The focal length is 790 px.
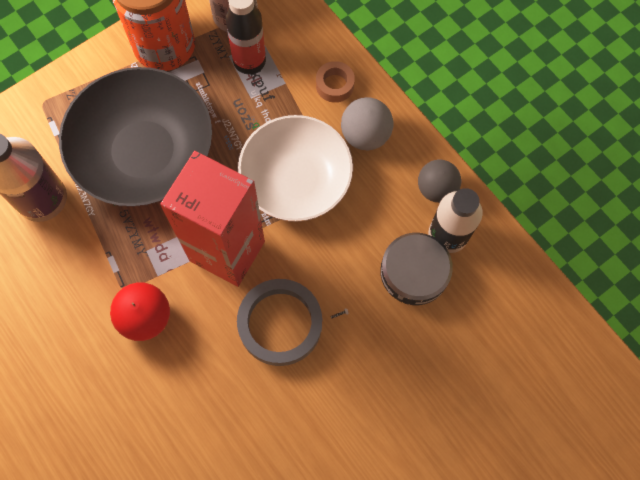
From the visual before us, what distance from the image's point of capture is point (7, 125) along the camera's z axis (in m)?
1.04

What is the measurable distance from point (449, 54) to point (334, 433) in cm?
135.6

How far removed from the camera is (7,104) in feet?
3.44

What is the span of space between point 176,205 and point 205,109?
243mm

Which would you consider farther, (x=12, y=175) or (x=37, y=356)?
(x=37, y=356)

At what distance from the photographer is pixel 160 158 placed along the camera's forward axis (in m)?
1.02

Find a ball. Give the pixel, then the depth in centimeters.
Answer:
(438, 180), 96.6 centimeters

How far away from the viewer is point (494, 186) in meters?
1.93

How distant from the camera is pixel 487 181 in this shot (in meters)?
1.93

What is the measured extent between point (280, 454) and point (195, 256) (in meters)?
0.25

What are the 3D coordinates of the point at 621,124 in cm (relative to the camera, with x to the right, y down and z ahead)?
(75.5, -28.9, 198.3)

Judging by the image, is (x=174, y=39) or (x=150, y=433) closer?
(x=150, y=433)

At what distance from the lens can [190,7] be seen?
109.7 cm

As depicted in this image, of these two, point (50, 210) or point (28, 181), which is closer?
point (28, 181)

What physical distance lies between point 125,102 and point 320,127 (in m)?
0.26

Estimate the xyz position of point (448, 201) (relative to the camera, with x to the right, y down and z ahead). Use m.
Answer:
(0.148, -0.044, 0.911)

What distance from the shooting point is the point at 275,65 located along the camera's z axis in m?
1.07

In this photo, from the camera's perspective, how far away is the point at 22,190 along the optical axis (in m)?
0.91
